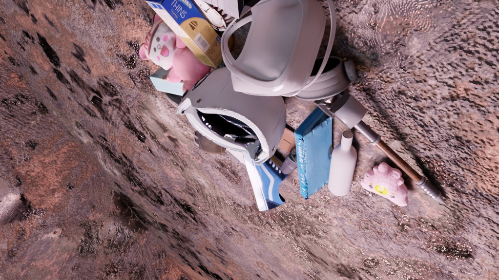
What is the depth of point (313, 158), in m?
0.967
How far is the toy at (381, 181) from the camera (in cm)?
91.6
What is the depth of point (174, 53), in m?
1.039
